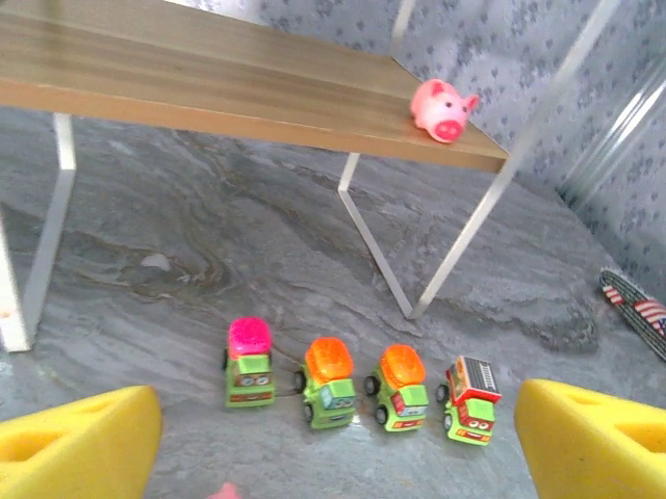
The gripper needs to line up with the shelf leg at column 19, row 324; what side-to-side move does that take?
173 mm to the left, roughly.
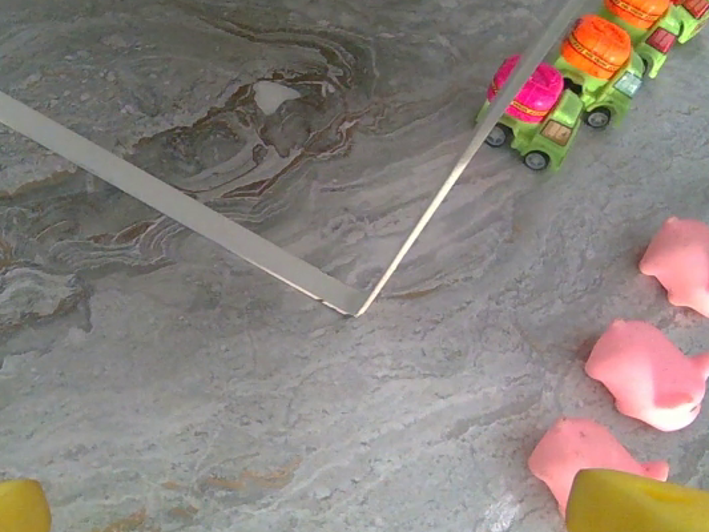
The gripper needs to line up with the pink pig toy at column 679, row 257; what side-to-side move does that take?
165 mm to the right, roughly.
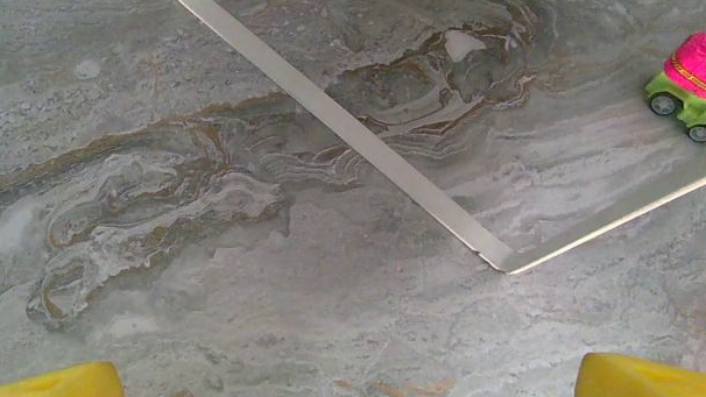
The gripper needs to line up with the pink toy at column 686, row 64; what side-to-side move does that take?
162 mm to the right, roughly.
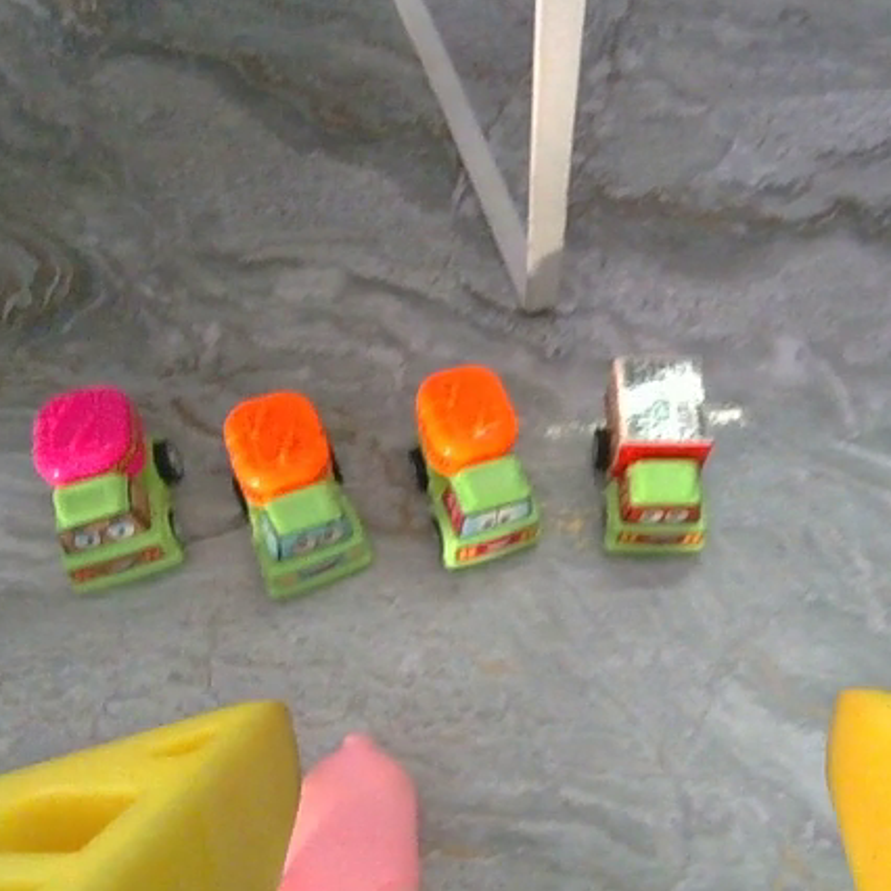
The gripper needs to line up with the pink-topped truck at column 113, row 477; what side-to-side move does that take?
119 mm to the left, roughly.
